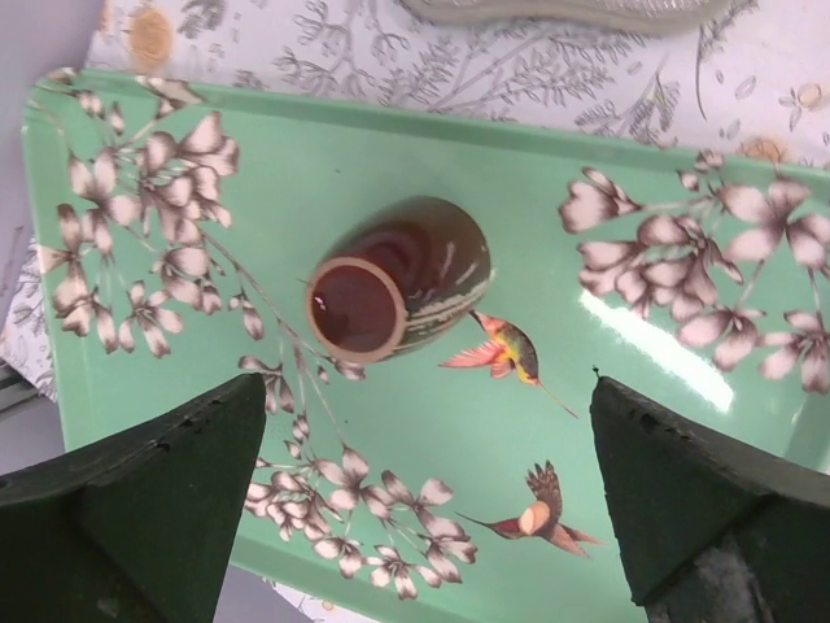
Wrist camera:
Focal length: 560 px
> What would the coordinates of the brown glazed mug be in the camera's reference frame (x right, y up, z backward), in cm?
(-1.2, 1.4, -20.2)
